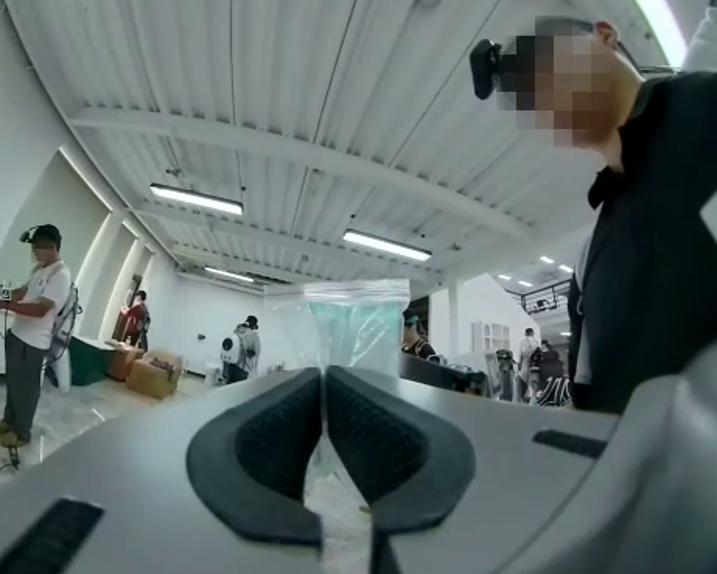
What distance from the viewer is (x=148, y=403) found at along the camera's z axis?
7.609ft

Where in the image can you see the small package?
[355, 322]

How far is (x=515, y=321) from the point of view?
17.446 feet

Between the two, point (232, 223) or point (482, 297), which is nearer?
point (232, 223)

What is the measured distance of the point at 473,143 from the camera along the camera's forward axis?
5.681 ft

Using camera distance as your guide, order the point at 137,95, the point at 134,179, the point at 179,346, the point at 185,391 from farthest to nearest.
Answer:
1. the point at 179,346
2. the point at 185,391
3. the point at 134,179
4. the point at 137,95

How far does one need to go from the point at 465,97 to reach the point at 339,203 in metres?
1.750

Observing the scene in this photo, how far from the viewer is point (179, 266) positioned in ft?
14.999

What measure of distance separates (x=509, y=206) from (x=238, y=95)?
3002 millimetres

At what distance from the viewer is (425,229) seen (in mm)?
3134

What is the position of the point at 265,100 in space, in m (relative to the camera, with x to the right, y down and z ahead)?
(-0.688, -1.451, 1.377)

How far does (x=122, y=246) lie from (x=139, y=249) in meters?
0.404

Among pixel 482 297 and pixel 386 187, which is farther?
pixel 482 297

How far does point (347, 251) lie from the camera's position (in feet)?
13.135

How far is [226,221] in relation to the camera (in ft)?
10.590

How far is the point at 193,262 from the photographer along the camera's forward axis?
4.541 meters

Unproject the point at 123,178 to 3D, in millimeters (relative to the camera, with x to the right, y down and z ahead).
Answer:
(-3318, -1485, 2093)

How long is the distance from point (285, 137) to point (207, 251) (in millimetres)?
3831
